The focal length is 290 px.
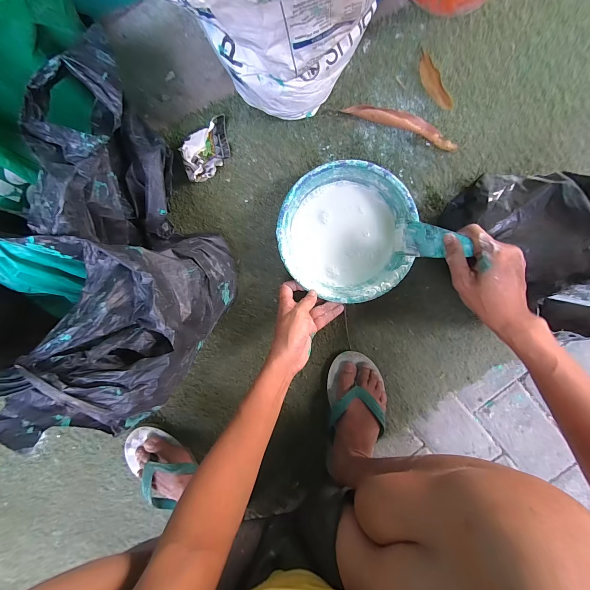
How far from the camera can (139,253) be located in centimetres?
28.1

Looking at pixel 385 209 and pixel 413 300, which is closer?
pixel 385 209

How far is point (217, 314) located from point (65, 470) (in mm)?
437

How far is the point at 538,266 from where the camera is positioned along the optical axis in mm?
348

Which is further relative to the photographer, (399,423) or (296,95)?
(399,423)

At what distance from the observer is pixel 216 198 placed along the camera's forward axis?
0.463 meters

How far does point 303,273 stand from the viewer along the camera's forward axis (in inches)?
17.05

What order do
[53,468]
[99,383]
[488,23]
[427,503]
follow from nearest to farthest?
[427,503] → [99,383] → [488,23] → [53,468]

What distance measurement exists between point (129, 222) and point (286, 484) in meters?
0.523

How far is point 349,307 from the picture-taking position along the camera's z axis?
49.4cm

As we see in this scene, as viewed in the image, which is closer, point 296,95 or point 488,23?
point 296,95

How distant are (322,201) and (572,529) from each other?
0.410m

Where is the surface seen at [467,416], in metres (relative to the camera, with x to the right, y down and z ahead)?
(0.324, 0.228, 0.535)

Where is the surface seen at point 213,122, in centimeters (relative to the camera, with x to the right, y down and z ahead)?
(-11.7, -24.9, 41.1)

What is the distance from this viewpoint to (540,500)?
0.536 feet

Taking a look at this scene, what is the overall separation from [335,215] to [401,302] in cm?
19.1

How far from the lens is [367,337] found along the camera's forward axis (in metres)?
0.507

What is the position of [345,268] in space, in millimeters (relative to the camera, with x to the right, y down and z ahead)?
(80, -43, 456)

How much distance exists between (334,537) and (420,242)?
355 mm

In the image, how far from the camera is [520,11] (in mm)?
437

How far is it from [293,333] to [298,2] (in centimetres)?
33.6

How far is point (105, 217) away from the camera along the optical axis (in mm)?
299

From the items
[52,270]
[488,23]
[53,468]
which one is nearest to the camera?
[52,270]
